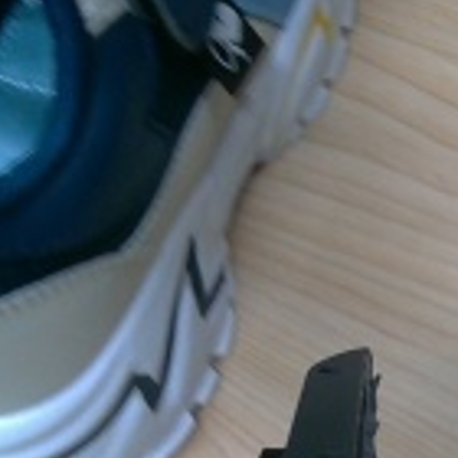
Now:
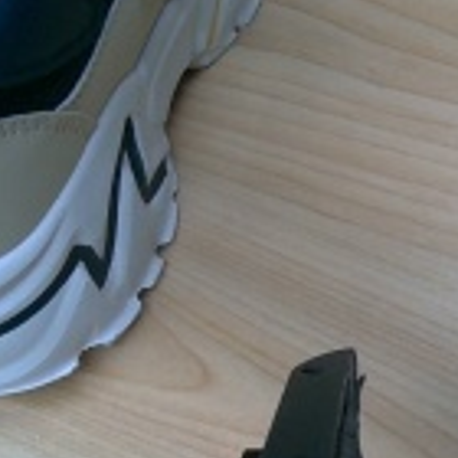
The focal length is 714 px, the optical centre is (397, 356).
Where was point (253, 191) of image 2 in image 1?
[312, 302]
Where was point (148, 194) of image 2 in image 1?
[206, 308]
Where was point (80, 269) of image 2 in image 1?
[135, 396]
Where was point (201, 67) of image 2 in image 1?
[265, 162]
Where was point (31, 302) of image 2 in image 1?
[90, 431]
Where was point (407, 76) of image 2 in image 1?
out of view
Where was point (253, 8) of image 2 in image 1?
[321, 101]
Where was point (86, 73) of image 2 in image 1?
[154, 208]
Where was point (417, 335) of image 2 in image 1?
out of view
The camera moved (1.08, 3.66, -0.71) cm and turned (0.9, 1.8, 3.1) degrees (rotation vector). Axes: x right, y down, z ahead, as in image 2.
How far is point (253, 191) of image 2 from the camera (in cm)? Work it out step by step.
In image 1: (312, 302)
Lens distortion: small
With the camera's turn undone = (312, 302) rotated by (-0.9, -1.8, -3.1) degrees = (287, 318)
Parallax in y = 318 - 191 = 127 px
Pixels from centre = 318 - 356 = -38 px
Depth = (focal length * move down - pixels from centre * move ahead) / parallax = (714 * 3.66 - (-38) * (-0.71)) / 127 = (2613.24 - 26.98) / 127 = 2586.26 / 127 = 20.4 cm
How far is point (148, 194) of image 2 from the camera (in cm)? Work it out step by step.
In image 1: (206, 308)
Lens distortion: small
With the camera's turn undone = (206, 308) rotated by (-0.9, -1.8, -3.1) degrees = (180, 330)
Parallax in y = 330 - 194 = 136 px
Pixels from centre = 330 - 356 = -26 px
Depth = (focal length * move down - pixels from centre * move ahead) / parallax = (714 * 3.66 - (-26) * (-0.71)) / 136 = (2613.24 - 18.46) / 136 = 2594.78 / 136 = 19.1 cm
